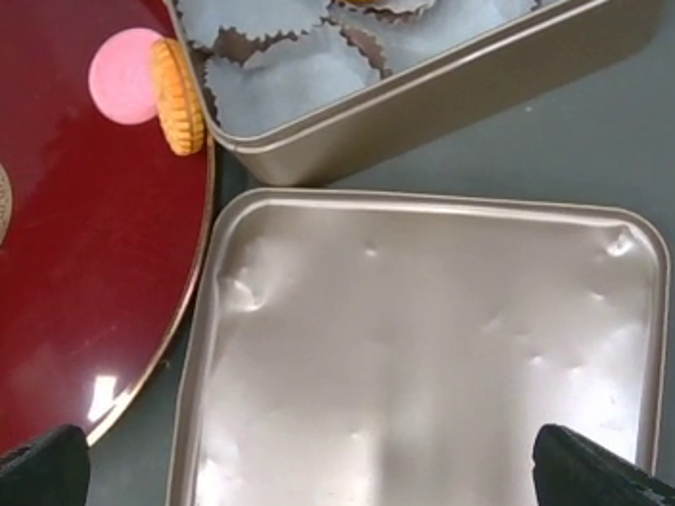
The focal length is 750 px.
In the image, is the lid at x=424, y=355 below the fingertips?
no
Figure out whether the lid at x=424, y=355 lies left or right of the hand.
right
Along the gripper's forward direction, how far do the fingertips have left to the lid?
11.5 centimeters
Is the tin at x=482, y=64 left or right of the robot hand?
right
